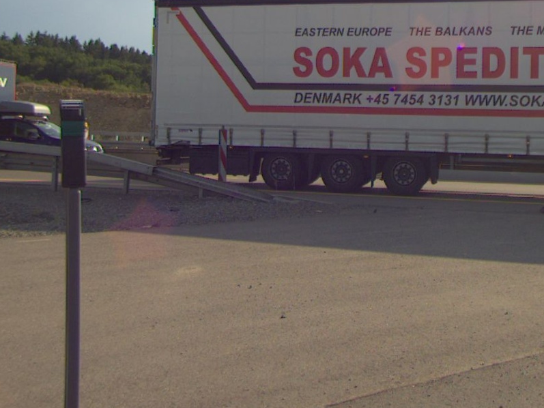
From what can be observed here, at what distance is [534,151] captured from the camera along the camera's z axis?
13313 millimetres

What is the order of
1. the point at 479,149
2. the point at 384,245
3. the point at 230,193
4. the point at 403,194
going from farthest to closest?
the point at 479,149, the point at 403,194, the point at 230,193, the point at 384,245

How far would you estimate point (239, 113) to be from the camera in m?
14.4

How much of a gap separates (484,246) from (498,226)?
1550 mm

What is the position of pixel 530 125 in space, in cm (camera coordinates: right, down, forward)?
(507, -145, 1276)

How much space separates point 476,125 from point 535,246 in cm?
578

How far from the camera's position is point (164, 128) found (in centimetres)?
1494

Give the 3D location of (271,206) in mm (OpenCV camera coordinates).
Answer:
(6, 28, 10371)

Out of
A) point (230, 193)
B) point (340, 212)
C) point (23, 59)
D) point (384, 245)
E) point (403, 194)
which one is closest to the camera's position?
point (384, 245)

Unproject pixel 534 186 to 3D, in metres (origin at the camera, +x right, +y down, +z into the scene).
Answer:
(5.98, -0.36, 14.97)

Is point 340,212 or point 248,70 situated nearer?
point 340,212

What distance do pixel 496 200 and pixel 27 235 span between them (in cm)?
795

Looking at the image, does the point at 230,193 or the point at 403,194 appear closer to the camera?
the point at 230,193

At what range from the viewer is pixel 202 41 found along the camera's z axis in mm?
14468

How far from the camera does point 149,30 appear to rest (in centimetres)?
1479

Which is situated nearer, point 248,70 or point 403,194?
point 403,194

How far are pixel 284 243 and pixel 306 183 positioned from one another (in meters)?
6.97

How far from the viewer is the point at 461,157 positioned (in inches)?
541

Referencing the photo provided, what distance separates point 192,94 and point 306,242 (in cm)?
780

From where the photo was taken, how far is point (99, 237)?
306 inches

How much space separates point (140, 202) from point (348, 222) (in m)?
3.57

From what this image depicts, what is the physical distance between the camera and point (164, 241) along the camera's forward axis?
7.66 metres

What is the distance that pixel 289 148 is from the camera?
14686 mm
